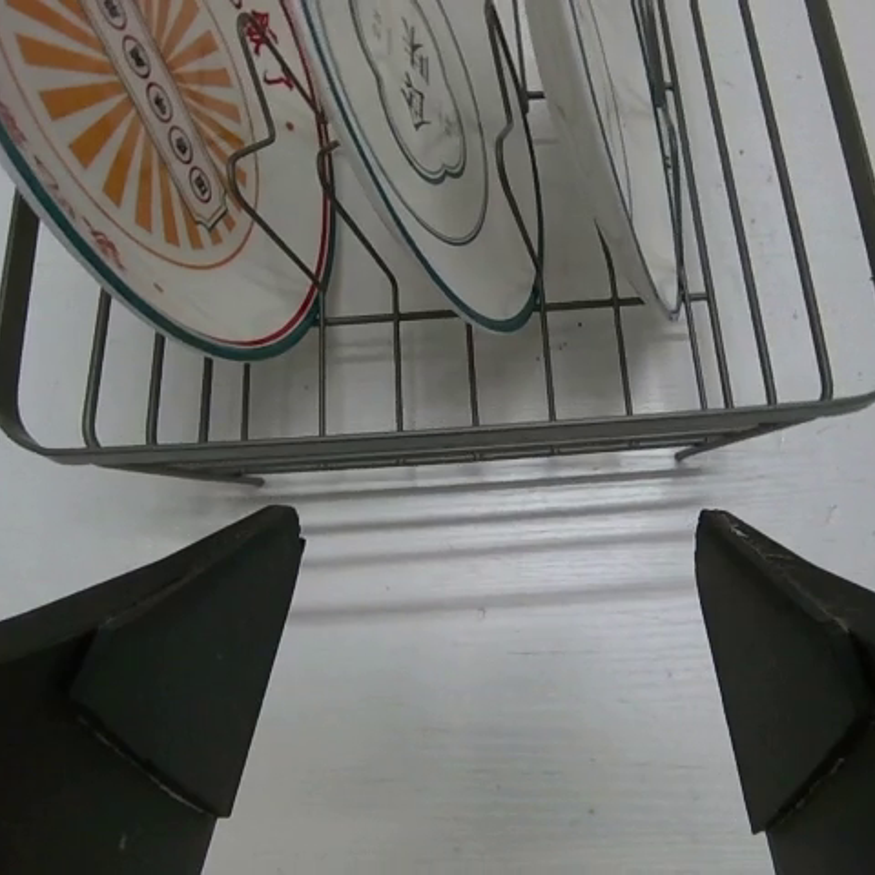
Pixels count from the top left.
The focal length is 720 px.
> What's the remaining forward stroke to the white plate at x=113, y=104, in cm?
13 centimetres
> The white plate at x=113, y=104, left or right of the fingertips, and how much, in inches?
left: 5 inches
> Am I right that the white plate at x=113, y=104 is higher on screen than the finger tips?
yes
